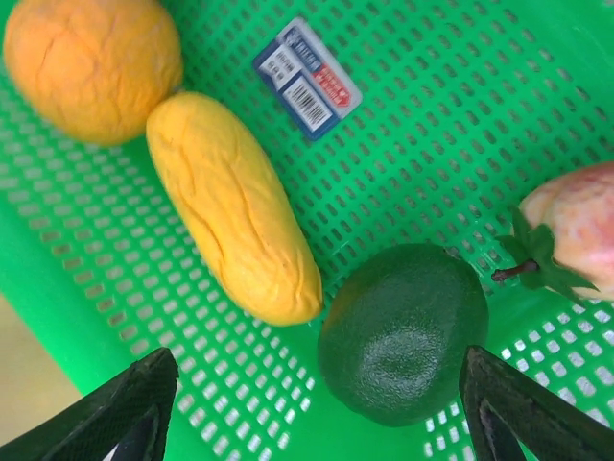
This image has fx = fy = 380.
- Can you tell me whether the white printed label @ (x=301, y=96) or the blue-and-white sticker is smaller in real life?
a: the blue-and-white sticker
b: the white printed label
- b
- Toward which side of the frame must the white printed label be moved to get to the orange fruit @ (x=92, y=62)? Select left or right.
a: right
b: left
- b
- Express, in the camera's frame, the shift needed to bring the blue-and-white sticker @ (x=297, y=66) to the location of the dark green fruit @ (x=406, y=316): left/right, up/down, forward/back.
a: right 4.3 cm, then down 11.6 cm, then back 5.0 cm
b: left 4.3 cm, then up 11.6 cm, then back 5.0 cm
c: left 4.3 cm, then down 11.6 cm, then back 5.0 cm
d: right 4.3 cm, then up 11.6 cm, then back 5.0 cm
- a
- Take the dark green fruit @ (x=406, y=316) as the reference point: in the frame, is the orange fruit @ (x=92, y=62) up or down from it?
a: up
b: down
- a
